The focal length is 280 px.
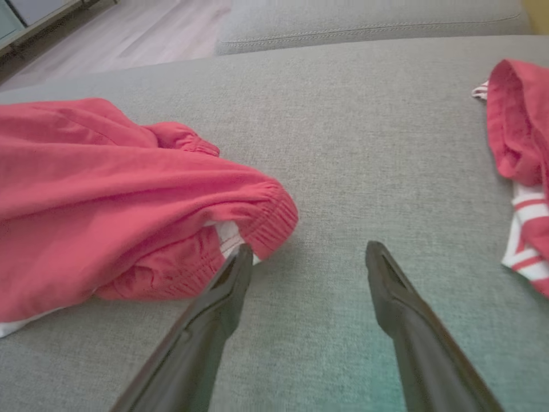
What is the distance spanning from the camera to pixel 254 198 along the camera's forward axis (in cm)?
13.0

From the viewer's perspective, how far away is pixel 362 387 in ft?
0.370

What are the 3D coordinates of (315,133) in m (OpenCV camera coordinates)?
(0.031, -0.054, 0.213)

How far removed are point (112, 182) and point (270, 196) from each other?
0.076 metres

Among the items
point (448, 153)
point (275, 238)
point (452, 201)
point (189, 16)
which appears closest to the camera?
point (275, 238)

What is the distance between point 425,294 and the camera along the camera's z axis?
12.7 cm

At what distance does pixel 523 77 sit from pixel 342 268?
15.3cm

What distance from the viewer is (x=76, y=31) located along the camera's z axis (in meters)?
2.193

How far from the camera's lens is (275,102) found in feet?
0.819

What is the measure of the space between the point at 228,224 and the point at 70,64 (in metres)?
2.099

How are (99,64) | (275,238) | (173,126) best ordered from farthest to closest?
(99,64) → (173,126) → (275,238)

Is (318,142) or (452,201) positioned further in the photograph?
(318,142)

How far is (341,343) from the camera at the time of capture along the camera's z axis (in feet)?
0.407

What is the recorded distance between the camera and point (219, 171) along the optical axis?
0.140 metres

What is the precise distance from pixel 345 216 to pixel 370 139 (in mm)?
68

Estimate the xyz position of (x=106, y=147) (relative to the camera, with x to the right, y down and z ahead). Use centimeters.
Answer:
(-8.6, -3.0, 15.7)

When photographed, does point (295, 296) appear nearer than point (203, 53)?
Yes

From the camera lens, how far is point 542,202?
12.8cm

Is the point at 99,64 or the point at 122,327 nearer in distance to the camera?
the point at 122,327

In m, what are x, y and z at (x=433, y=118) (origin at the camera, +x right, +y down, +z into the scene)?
(0.116, -0.065, 0.199)

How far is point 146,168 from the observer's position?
15.0 centimetres

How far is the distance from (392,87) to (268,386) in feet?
0.778

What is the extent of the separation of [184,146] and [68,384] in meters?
0.146
